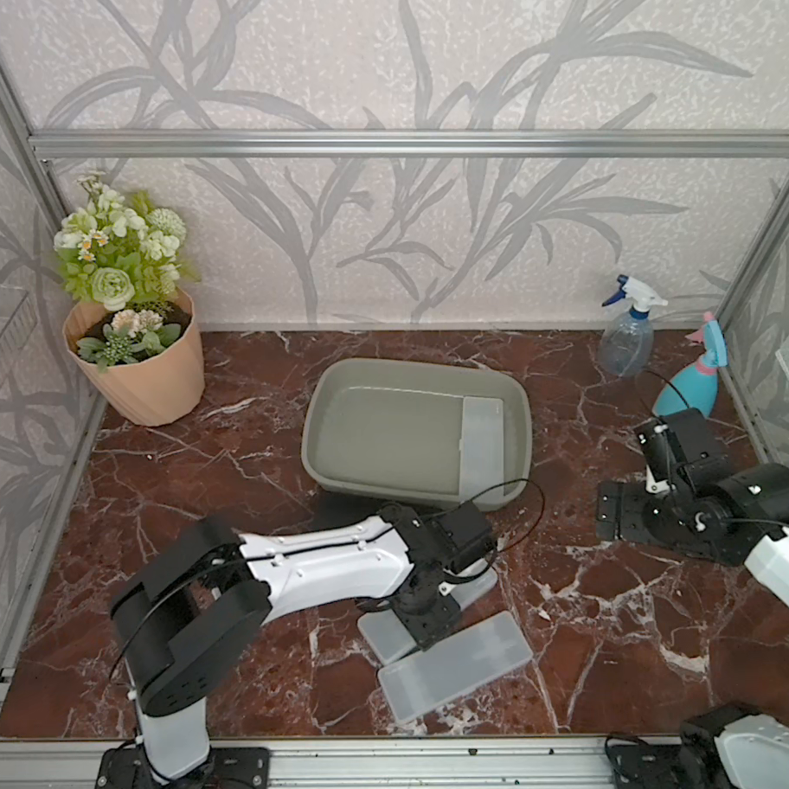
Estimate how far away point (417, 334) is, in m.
1.229
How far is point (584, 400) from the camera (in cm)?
112.6
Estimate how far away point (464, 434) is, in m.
1.052
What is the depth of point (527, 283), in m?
1.208
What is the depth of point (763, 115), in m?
0.954
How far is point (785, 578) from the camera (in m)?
0.496
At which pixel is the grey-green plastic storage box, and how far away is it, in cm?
(388, 429), 111.4 cm
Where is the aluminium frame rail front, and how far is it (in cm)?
(316, 787), 75.8 cm
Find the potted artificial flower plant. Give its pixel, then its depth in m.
(138, 336), 0.958 m
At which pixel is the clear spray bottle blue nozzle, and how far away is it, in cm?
(626, 344), 116.7 cm
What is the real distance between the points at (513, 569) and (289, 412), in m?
0.459
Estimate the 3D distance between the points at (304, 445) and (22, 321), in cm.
42.0
